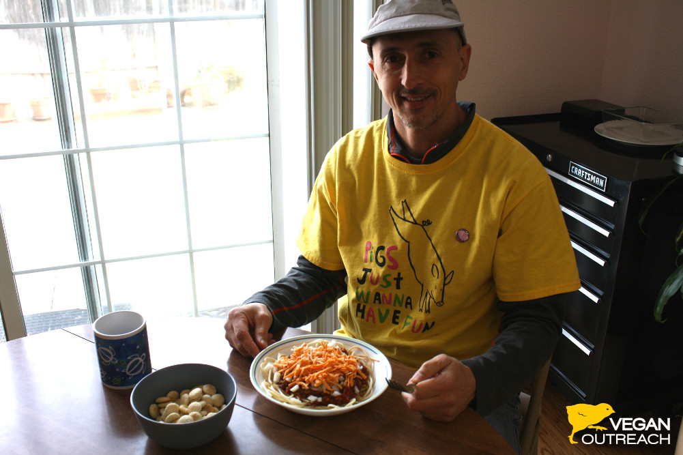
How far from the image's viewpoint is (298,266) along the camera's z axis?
1.48 metres

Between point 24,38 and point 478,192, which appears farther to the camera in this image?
point 24,38

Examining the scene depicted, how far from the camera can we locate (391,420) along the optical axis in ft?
3.17

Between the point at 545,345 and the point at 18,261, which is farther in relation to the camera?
the point at 18,261

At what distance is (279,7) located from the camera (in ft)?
6.90

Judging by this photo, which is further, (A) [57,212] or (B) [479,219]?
(A) [57,212]

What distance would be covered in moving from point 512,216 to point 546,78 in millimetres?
1488

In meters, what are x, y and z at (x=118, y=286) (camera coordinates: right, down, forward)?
(-0.91, 0.24, 2.33)

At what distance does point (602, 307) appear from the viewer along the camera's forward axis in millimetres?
1866

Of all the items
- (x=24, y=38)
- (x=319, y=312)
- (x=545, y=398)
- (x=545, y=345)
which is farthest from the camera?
(x=545, y=398)

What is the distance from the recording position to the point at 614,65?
2.46 meters

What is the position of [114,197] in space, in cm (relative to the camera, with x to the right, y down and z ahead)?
(-87, -12, 220)

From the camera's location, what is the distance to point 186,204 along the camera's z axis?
2271 mm

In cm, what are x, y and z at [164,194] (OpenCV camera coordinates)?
(-70, -13, 226)

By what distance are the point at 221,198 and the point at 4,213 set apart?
78cm

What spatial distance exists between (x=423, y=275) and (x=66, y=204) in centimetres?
151

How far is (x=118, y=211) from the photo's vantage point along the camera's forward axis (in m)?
2.23

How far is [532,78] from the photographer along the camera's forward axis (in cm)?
242

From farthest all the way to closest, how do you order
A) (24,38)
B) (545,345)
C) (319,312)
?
(24,38) > (319,312) > (545,345)

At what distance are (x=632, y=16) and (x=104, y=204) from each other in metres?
2.25

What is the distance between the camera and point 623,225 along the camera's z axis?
5.65 feet

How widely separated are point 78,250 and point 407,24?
163cm

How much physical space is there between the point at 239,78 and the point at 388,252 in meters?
1.20
